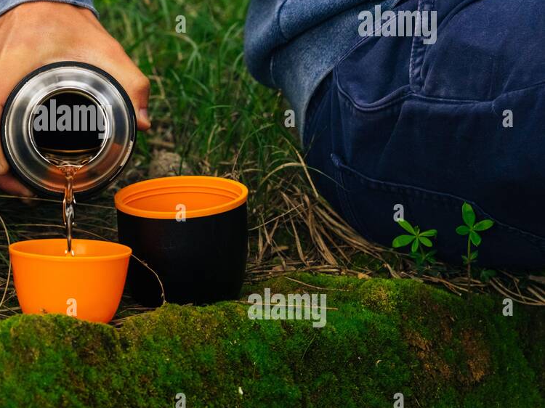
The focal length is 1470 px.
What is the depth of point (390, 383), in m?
0.853
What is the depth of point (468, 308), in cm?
91.1
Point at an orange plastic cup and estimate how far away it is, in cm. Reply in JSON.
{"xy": [70, 276], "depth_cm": 84.0}
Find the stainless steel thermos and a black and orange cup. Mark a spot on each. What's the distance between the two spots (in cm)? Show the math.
Stainless steel thermos: at (67, 128), depth ≈ 92.5 cm
Black and orange cup: at (184, 239), depth ≈ 87.1 cm
Gap across the image ≈ 9.6 cm
Depth gap = 92.5 - 87.1 = 5.4 cm
Straight-line distance = sqrt(gap across the image^2 + depth gap^2) = sqrt(9.6^2 + 5.4^2) = 11.0 cm
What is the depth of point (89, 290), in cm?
84.6
